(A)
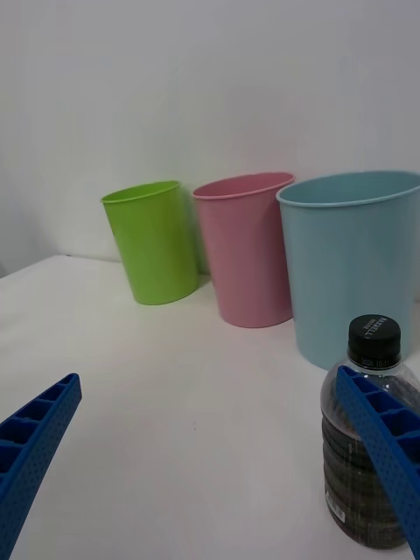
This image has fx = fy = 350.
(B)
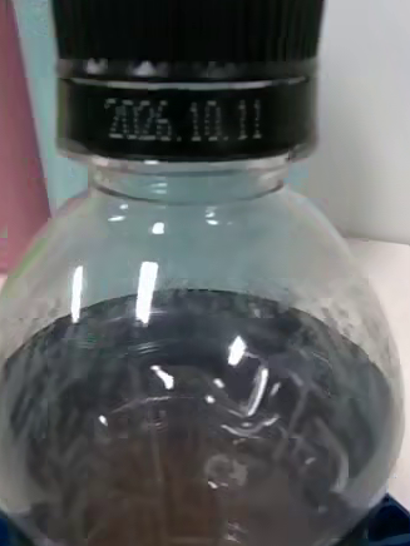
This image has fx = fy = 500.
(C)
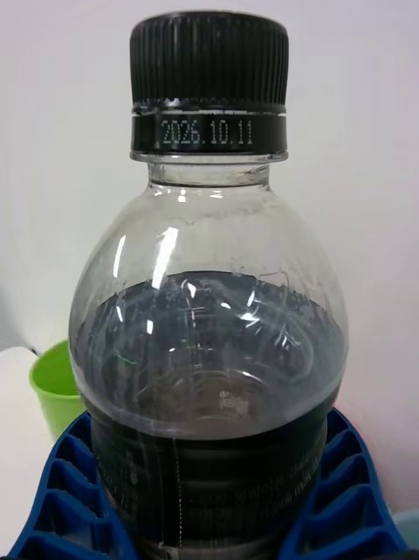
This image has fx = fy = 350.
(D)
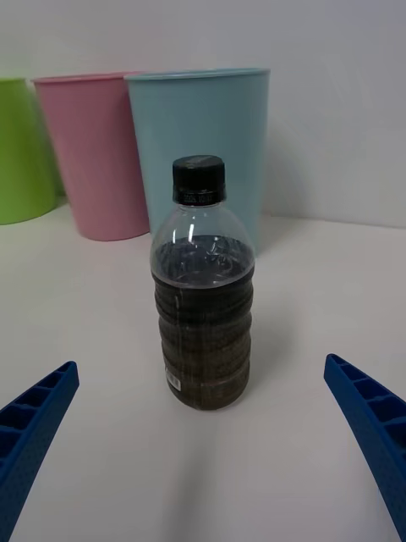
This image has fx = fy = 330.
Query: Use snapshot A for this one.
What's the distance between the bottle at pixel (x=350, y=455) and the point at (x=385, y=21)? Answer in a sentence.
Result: I'd say 19.5 inches.
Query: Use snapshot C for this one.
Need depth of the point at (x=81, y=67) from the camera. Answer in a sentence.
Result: The point at (x=81, y=67) sits about 16.7 inches away.
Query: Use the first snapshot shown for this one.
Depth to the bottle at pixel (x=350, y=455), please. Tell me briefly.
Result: Roughly 9.0 inches from the viewpoint.
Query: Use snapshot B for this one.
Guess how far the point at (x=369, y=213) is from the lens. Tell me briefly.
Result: Around 16.9 inches.
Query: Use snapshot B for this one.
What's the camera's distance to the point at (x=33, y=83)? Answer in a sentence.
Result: It's roughly 9.7 inches from the lens.
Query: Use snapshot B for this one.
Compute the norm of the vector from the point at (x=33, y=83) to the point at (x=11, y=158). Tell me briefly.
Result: Somewhere around 4.1 inches.
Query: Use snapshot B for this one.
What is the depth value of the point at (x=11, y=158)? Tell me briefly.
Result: Depth: 13.3 inches.
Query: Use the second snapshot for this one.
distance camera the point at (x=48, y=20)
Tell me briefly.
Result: 8.5 inches from the camera.
